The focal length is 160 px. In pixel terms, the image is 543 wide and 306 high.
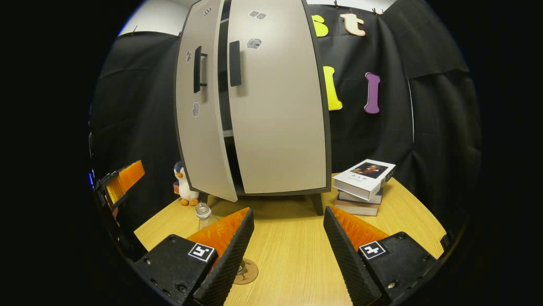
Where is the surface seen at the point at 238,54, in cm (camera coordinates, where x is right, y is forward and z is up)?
(-8.2, 28.3, 25.4)

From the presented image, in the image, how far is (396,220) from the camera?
289 millimetres

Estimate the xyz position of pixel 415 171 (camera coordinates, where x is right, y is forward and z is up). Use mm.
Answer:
(1025, 738, -148)

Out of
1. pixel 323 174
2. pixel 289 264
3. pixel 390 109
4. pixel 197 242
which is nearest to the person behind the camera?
pixel 197 242

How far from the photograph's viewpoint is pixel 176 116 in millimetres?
409

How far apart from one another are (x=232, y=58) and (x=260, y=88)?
11.4 cm

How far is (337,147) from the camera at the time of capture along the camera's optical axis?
0.818 meters

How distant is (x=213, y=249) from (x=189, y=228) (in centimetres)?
51.5

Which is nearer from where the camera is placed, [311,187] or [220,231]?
[220,231]

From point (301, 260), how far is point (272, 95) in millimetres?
421

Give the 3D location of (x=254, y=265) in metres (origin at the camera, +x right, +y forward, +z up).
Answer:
(-0.045, 0.259, -0.282)

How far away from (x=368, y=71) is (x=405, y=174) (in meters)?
0.846

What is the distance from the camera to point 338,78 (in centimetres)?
69.9

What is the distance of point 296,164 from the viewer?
1.207ft

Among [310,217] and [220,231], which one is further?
[310,217]

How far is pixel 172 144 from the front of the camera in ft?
2.443

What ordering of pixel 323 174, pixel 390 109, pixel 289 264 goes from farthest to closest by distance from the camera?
pixel 390 109
pixel 323 174
pixel 289 264

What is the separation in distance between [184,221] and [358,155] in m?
0.962

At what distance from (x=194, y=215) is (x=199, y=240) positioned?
55.7cm

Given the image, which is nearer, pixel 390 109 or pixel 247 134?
pixel 247 134

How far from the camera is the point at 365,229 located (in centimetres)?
8.8

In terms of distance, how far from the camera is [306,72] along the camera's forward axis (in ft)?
1.006

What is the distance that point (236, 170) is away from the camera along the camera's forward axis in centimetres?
39.5
